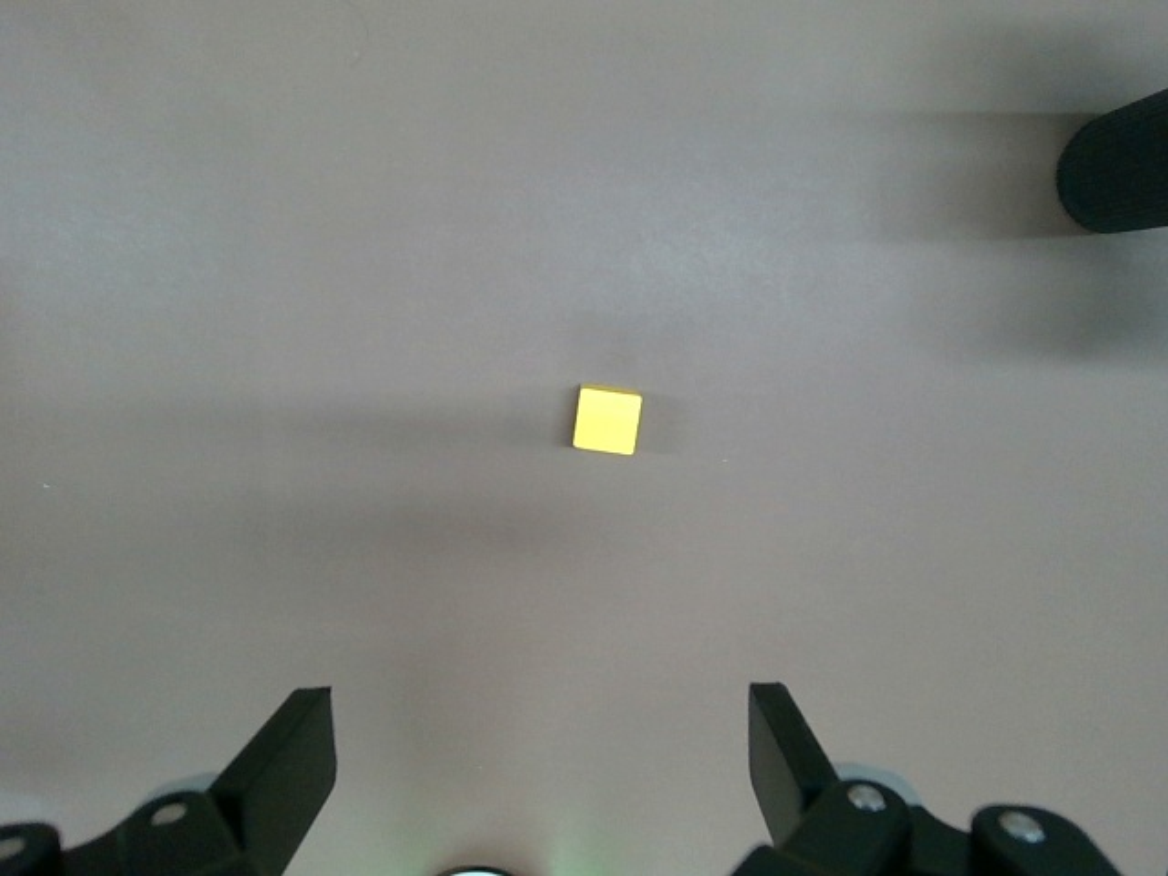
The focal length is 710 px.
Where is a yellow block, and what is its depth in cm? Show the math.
Location: (608, 420)
Edges: (574, 415), (641, 425)
Span in pixels = sqrt((641 - 574)**2 + (425 - 415)**2) = 68 px
Physical span ~ 5.5 cm
Distance from the camera = focal length * physical span / span in pixels = 710 * 5.5 / 68 = 57.4 cm
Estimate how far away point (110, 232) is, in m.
0.594
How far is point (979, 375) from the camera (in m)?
0.606
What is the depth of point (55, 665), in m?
0.666
